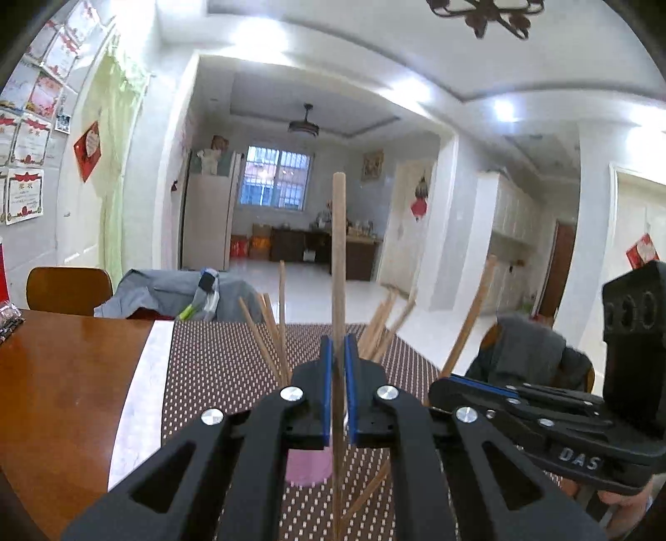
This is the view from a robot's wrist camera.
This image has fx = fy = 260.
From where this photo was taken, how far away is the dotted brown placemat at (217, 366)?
42.1 centimetres, roughly.
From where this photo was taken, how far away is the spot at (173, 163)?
183.4 centimetres, roughly.
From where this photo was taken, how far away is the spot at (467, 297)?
311.8 centimetres, roughly.
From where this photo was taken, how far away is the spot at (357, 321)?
256.3 centimetres, roughly.
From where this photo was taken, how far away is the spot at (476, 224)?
297.6 centimetres, roughly.
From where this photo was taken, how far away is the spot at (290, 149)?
445.6 centimetres, roughly.
